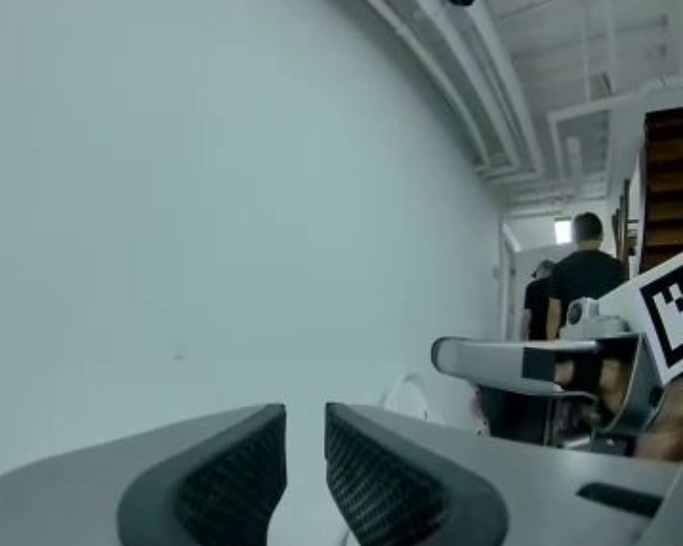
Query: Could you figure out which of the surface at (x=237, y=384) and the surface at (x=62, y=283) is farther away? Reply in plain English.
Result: The surface at (x=237, y=384) is further.
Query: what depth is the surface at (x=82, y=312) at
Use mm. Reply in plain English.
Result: Estimated at 424 millimetres.
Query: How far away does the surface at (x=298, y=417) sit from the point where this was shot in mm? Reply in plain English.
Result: The camera is 810 millimetres from the surface at (x=298, y=417).
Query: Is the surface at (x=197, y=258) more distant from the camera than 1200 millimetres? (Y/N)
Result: N
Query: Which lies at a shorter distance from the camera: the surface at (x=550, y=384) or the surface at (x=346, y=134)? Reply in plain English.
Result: The surface at (x=550, y=384), it seems.
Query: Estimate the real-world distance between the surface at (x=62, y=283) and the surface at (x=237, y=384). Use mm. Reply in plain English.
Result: They're about 460 millimetres apart.
